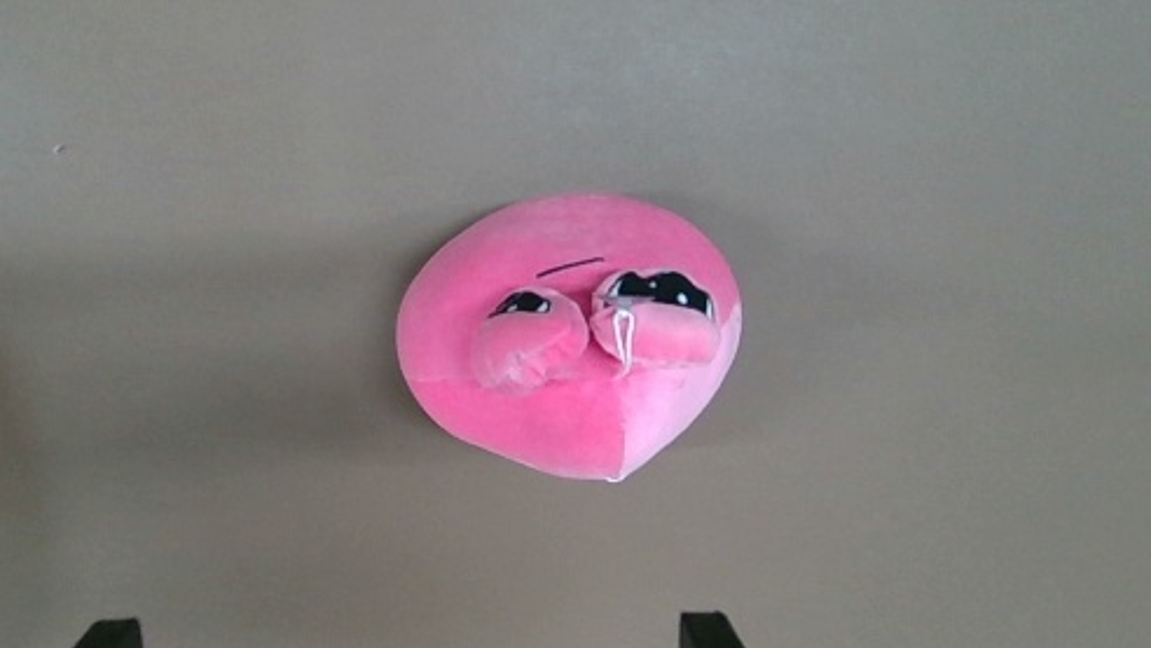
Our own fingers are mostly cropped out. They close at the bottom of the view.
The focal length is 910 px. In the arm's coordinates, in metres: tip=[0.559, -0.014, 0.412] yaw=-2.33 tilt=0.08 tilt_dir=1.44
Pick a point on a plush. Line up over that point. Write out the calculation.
Plush: pixel (569, 331)
Spot straight below the gripper: (477, 348)
Gap right in the picture ≈ 0.038 m
Gap up in the picture ≈ 0.010 m
Picture right, in the arm's axes = (cos(yaw), sin(yaw)) = (cos(-2.33), sin(-2.33)) = (-0.688, -0.725)
Picture up, in the arm's axes = (-sin(yaw), cos(yaw)) = (0.725, -0.688)
Move = gap right * picture right + gap up * picture up = 0.038 * (-0.688, -0.725) + 0.010 * (0.725, -0.688) = (-0.019, -0.034) m
Target = tip + move = (0.559, -0.014) + (-0.019, -0.034) = (0.540, -0.048) m
Distance to move = sqrt((-0.019)^2 + (-0.034)^2) = 0.039 m
Lined up to begin with (within 0.02 m)? 0.039 >= 0.02, so no
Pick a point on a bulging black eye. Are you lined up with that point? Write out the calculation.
Bulging black eye: pixel (667, 288)
Spot straight below the gripper: (477, 348)
Gap right in the picture ≈ 0.083 m
Gap up in the picture ≈ 0.025 m
Picture right, in the arm's axes = (cos(yaw), sin(yaw)) = (cos(-2.33), sin(-2.33)) = (-0.688, -0.725)
Picture up, in the arm's axes = (-sin(yaw), cos(yaw)) = (0.725, -0.688)
Move = gap right * picture right + gap up * picture up = 0.083 * (-0.688, -0.725) + 0.025 * (0.725, -0.688) = (-0.039, -0.077) m
Target = tip + move = (0.559, -0.014) + (-0.039, -0.077) = (0.520, -0.091) m
Distance to move = sqrt((-0.039)^2 + (-0.077)^2) = 0.086 m
Lined up (within 0.02 m)? 0.086 >= 0.02, so no
